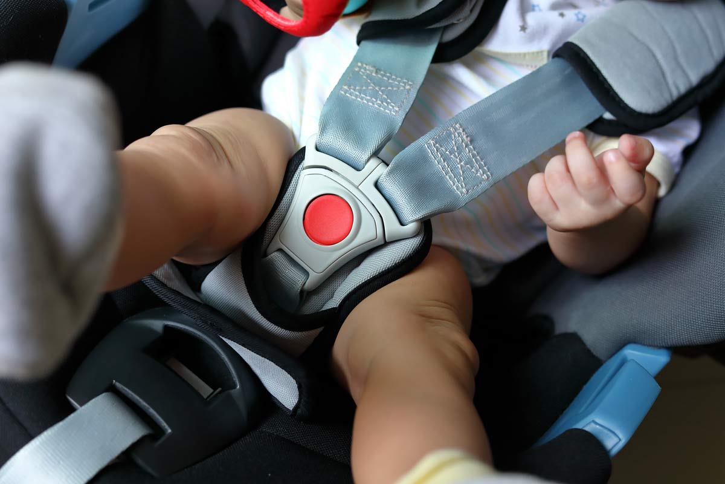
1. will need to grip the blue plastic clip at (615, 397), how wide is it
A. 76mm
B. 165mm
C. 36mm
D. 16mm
C
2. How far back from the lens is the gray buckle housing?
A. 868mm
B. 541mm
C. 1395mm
B
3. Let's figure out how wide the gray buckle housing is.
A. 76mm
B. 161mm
A
